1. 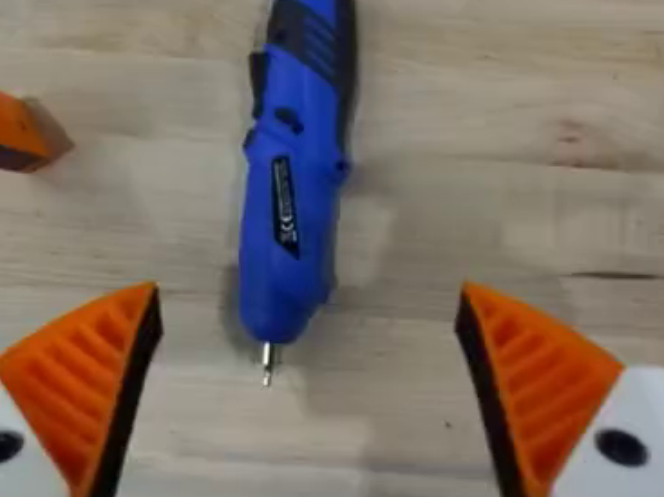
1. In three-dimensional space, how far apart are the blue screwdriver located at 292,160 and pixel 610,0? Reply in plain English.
The vector from the blue screwdriver located at 292,160 to pixel 610,0 has a length of 200 millimeters.
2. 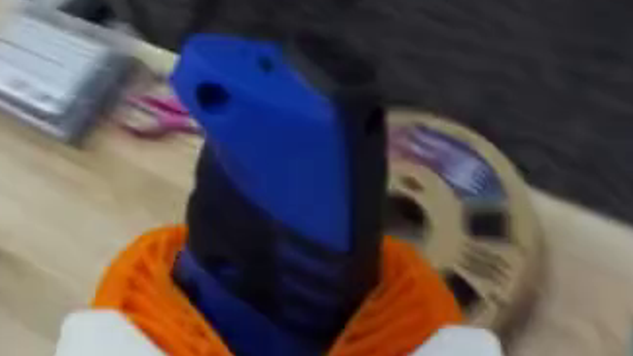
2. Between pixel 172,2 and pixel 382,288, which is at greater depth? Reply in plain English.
Seen from the camera, of pixel 172,2 and pixel 382,288 the further one is pixel 172,2.
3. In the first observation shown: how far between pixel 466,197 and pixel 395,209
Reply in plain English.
The distance from pixel 466,197 to pixel 395,209 is 40 millimeters.
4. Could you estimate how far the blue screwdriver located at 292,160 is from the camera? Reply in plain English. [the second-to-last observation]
The blue screwdriver located at 292,160 is at a depth of 331 millimeters.
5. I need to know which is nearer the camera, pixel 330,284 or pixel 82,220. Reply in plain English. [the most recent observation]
Of the two, pixel 330,284 and pixel 82,220, the one nearest the camera is pixel 330,284.
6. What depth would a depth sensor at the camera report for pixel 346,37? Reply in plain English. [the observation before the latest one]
As far as I can tell, pixel 346,37 is 341 millimeters from the camera.
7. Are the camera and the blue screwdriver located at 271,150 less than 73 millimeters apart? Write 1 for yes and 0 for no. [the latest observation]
0
